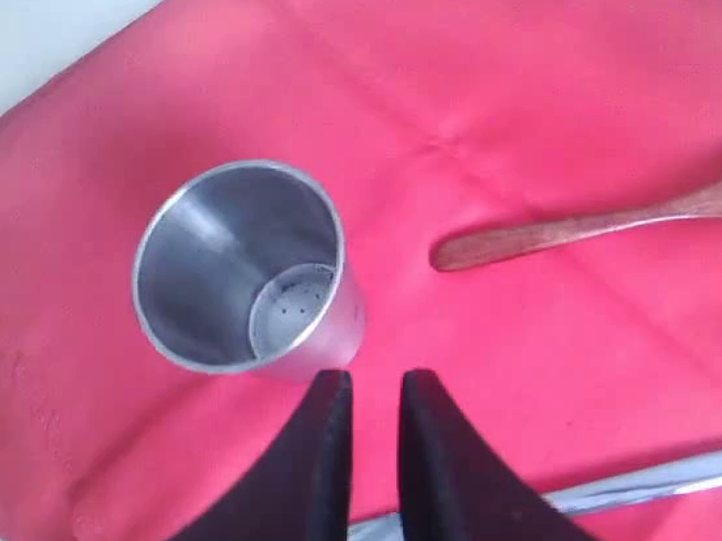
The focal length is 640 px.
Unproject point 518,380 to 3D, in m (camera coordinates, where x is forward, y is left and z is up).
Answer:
(0.262, -0.063, -0.044)

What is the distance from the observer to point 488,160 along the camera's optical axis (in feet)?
0.98

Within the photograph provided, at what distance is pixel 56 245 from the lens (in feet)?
1.11

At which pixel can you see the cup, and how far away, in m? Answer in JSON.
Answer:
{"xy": [243, 267], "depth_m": 0.288}

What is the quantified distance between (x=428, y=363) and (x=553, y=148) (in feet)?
0.37

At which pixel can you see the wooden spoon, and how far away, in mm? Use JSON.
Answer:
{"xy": [623, 216], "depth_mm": 271}

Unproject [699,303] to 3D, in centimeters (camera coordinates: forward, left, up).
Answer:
(25.5, -13.3, -1.3)

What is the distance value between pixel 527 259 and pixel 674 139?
0.273 ft

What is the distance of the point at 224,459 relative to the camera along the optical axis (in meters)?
0.28

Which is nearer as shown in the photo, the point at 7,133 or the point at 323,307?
the point at 323,307

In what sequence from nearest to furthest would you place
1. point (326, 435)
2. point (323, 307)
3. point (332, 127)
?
point (326, 435), point (323, 307), point (332, 127)

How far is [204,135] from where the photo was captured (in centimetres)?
34.1

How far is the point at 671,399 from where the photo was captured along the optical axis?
245mm

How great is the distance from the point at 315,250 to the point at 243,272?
34 mm

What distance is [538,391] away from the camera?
25.9 centimetres

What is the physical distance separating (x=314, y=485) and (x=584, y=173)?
0.788 feet

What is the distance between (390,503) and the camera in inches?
10.20

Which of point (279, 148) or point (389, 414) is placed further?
point (279, 148)

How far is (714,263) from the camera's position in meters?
0.26
